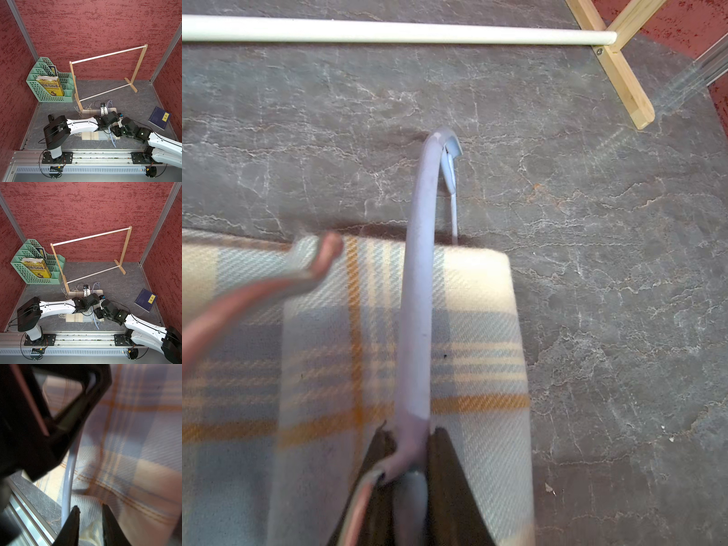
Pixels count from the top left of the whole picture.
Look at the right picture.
Which of pixel x=510, y=70 and pixel x=391, y=459 is at the front, depth-wise? Use a full sentence.
Between pixel x=510, y=70 and pixel x=391, y=459, the one more in the foreground is pixel x=391, y=459.
How much distance separates the camera from pixel x=296, y=210? Roughly is fine. Use a full sentence.
From the look of it, pixel x=296, y=210 is 19cm from the camera.
Q: distance between pixel x=578, y=239 and pixel x=419, y=523? Roughly is fine. Use a full sentence.
In the real scene, pixel x=578, y=239 and pixel x=419, y=523 are separated by 27cm, point to point.
Which one's further back, pixel x=708, y=358 or pixel x=222, y=158? Use a full sentence.
Depth comparison of pixel x=708, y=358 and pixel x=222, y=158: the farther is pixel x=708, y=358.
What's the distance to pixel x=578, y=239 from the camera position? Roughly is fine. Tell me briefly.
The distance between the lens and pixel x=578, y=239 is 30cm.
How far does pixel x=419, y=523 lie from the point of view of this shot? Roughly is fine. Tell me briefly.
From the viewpoint of this photo, pixel x=419, y=523 is 7cm away.
What's the length of the vector from pixel x=296, y=210 to pixel x=510, y=70? Roughly is fine. Tell me briefly.
Taking depth into account, pixel x=296, y=210 and pixel x=510, y=70 are 27cm apart.
